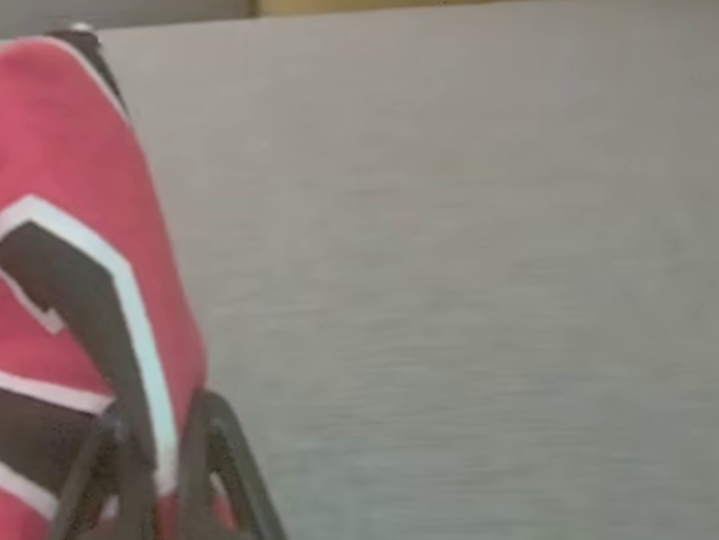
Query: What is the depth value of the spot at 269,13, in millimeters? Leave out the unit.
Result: 531
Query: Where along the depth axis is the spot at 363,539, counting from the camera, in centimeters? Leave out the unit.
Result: 17.8
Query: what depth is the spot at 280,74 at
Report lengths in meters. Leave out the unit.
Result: 0.310
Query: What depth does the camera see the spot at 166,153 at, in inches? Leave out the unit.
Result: 10.3
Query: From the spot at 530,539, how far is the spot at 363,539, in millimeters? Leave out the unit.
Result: 34
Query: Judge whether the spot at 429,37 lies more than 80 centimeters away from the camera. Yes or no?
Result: No.
